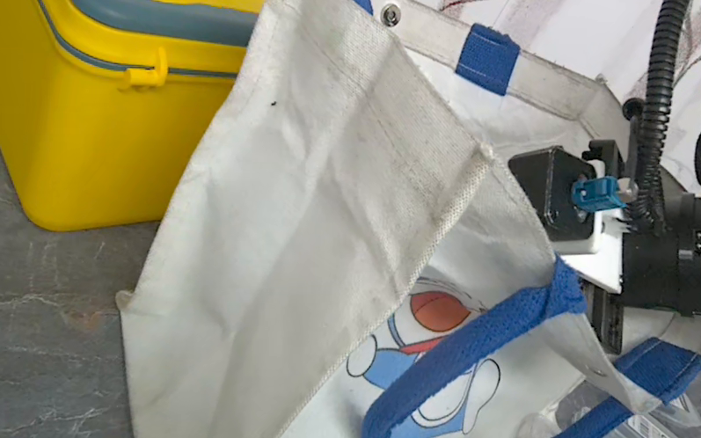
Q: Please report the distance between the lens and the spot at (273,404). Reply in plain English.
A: The distance between the lens and the spot at (273,404) is 23.9 centimetres.
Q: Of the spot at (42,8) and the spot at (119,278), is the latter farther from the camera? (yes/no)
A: Yes
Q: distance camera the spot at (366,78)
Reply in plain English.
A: The z-distance from the camera to the spot at (366,78) is 20.7 centimetres.
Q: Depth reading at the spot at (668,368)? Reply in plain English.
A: The spot at (668,368) sits 29.7 centimetres from the camera.
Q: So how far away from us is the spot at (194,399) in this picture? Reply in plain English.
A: The photo places the spot at (194,399) at a depth of 29.6 centimetres.
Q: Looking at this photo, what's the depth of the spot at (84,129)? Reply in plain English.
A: The spot at (84,129) has a depth from the camera of 32.6 centimetres.
